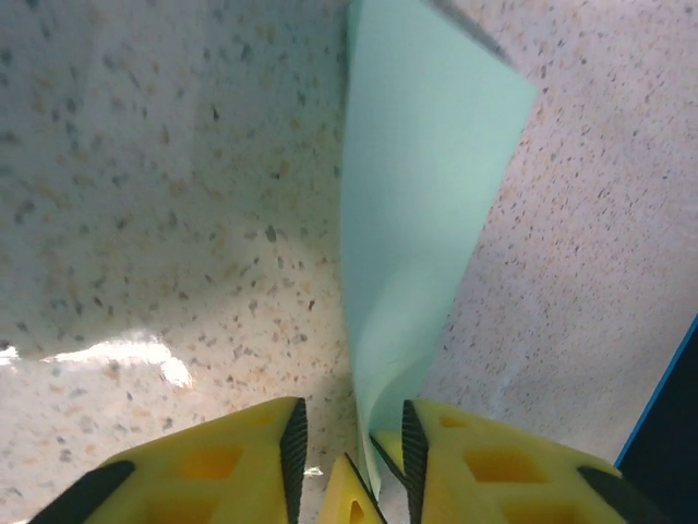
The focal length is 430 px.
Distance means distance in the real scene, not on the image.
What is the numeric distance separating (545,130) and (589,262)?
11.3cm

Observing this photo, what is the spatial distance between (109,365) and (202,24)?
0.08m

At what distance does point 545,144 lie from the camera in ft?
0.59

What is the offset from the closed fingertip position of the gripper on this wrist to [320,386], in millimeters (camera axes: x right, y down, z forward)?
(-12, 11, 59)

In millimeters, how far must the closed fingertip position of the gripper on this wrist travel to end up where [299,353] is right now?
50

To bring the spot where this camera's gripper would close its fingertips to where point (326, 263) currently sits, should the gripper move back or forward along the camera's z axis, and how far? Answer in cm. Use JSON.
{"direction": "forward", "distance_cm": 3.9}

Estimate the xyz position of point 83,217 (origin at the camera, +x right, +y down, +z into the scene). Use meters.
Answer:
(-0.056, -0.009, 0.089)

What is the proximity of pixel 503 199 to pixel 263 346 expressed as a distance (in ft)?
0.37

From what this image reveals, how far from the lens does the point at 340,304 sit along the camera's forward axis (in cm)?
14.2

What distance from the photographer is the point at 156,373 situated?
11.2cm

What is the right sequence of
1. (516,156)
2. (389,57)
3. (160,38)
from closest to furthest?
(160,38) → (389,57) → (516,156)

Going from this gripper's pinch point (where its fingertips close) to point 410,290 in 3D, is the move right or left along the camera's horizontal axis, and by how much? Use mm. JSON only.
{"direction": "right", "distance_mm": 22}

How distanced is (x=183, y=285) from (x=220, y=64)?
0.05m

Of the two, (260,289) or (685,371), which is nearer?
(260,289)

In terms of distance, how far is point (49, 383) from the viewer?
3.80 inches

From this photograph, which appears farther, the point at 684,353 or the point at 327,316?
the point at 684,353

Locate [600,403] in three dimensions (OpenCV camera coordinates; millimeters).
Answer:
(231, 130, 385)

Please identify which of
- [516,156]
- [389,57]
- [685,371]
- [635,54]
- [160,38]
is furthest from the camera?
[685,371]

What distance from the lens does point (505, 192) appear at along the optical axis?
0.575 feet

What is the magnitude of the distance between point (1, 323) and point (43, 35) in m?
0.06

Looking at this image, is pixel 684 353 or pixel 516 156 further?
pixel 684 353

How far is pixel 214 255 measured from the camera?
109 millimetres

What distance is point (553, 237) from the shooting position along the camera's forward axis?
8.44 inches

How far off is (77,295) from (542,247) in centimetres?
19.7

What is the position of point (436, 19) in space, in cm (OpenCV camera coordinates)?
(2.6, -7.1, 12.3)

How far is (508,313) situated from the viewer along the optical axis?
0.708 feet

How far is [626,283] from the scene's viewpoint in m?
0.31
